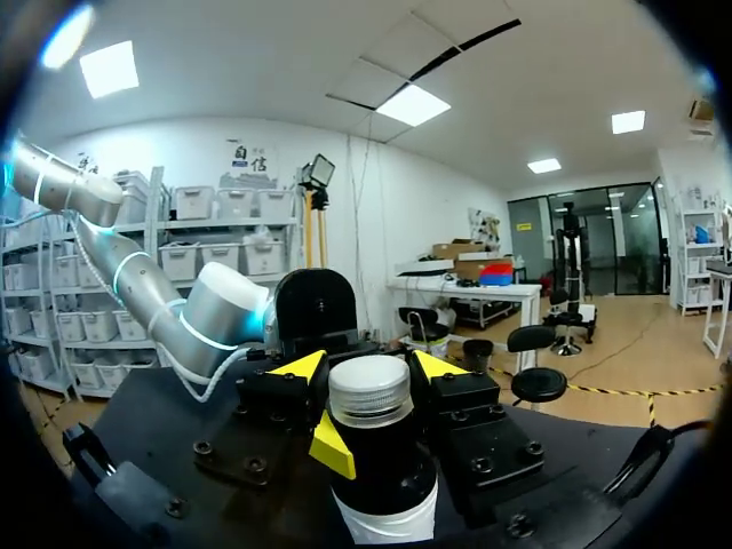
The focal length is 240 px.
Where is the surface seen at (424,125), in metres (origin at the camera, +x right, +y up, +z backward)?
(0.637, 1.769, -2.484)

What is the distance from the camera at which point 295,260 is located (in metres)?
1.997

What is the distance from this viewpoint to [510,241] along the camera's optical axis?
4.986 meters

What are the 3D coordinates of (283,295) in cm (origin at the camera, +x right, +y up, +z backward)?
(-6.8, -1.8, -17.6)

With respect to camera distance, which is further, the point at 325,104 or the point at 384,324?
the point at 384,324

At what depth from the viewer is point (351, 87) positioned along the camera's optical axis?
1.755 meters

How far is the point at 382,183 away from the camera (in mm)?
2862

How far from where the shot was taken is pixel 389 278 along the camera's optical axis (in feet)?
9.470

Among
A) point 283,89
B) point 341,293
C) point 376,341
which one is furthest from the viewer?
point 376,341

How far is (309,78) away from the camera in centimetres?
154.7

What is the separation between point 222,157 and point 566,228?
12.177ft

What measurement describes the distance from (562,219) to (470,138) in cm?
308.1

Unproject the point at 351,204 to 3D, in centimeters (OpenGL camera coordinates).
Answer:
(-22.8, 75.0, -260.7)

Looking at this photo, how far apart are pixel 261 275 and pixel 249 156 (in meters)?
1.297

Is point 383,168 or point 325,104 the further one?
point 383,168

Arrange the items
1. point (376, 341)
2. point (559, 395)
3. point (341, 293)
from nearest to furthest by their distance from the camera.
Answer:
point (341, 293), point (559, 395), point (376, 341)

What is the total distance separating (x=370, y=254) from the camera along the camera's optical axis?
2.727 meters

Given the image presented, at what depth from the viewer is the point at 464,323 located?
3.160m

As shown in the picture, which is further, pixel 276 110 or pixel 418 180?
pixel 418 180

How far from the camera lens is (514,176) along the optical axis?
401.8 centimetres

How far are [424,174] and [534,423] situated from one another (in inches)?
139.56

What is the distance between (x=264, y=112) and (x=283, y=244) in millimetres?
1427

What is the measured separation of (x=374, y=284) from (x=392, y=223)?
789mm
